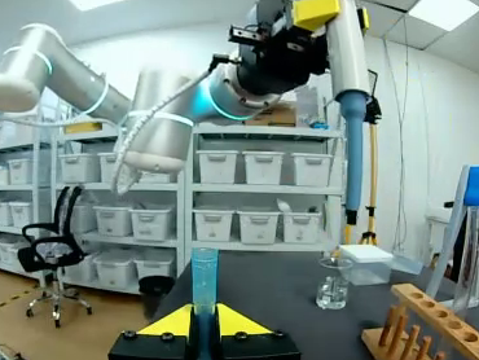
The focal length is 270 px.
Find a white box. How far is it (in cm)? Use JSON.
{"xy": [262, 163], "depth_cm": 186.7}
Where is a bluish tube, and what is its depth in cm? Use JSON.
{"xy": [351, 100], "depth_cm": 15.0}
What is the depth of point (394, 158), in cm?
218.3
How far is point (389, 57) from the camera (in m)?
2.096
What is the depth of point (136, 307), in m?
2.002
